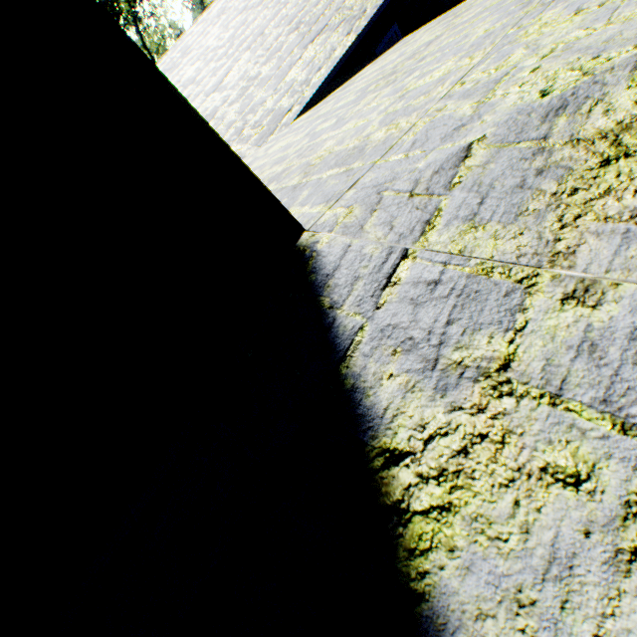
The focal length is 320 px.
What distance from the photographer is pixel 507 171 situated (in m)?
1.03

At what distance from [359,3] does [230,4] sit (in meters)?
5.95

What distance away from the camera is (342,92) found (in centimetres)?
440

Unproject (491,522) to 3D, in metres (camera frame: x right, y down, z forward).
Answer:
(0.34, 0.40, 0.63)

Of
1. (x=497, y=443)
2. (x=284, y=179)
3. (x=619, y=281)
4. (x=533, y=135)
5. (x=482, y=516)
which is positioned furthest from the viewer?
(x=284, y=179)

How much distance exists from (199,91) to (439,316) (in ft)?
27.9

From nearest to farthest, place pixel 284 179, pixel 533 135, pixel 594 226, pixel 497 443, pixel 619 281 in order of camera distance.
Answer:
pixel 497 443 < pixel 619 281 < pixel 594 226 < pixel 533 135 < pixel 284 179

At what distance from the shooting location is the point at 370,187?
137 centimetres

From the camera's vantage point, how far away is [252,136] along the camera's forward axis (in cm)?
514

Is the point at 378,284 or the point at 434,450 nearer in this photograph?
the point at 434,450

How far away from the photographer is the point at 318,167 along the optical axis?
6.80 ft

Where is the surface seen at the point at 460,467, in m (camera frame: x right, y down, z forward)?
(0.31, 0.33, 0.70)

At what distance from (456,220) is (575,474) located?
75cm

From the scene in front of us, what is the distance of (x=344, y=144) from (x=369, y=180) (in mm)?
892

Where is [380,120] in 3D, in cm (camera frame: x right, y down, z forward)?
(41, -130, 209)

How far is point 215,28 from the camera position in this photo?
8797 millimetres

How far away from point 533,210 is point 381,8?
6.94 meters

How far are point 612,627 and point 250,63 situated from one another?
8609 mm

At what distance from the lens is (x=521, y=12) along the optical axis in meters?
2.22

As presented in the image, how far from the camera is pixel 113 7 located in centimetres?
3006

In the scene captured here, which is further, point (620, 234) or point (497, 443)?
point (620, 234)

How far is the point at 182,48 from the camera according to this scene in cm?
923

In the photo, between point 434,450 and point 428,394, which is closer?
point 434,450
